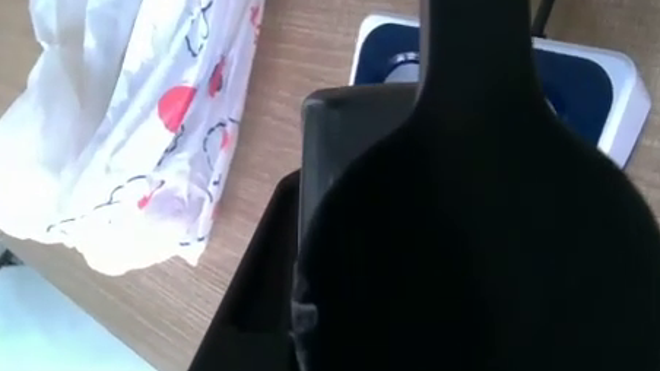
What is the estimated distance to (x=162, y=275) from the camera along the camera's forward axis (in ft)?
1.13

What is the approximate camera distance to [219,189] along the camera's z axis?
287mm

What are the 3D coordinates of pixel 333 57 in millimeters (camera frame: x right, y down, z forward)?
(3, -69, 262)

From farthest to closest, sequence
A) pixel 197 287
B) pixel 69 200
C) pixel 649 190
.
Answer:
1. pixel 197 287
2. pixel 69 200
3. pixel 649 190

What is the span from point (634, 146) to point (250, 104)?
206 mm

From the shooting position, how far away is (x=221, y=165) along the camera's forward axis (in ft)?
0.92

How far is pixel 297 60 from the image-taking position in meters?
0.28

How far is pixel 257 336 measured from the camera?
77mm

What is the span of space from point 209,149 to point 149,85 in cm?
4.5

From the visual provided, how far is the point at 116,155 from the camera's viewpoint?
25.8 centimetres

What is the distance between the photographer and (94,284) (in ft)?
1.30

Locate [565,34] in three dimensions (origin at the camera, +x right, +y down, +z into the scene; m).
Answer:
(0.098, -0.063, 0.196)

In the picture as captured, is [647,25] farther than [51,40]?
No

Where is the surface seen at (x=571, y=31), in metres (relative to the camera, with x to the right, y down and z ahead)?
(0.100, -0.063, 0.194)

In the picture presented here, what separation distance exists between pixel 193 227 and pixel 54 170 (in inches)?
5.06

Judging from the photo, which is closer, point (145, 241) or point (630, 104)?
point (630, 104)

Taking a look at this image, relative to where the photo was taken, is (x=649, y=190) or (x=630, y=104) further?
(x=649, y=190)

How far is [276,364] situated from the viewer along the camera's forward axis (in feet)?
0.24

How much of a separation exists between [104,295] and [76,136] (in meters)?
0.13

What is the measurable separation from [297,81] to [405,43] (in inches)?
4.85

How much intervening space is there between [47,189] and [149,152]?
0.12 metres

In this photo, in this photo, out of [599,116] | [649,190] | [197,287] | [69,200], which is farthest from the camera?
[197,287]

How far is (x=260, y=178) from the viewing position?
0.29 metres
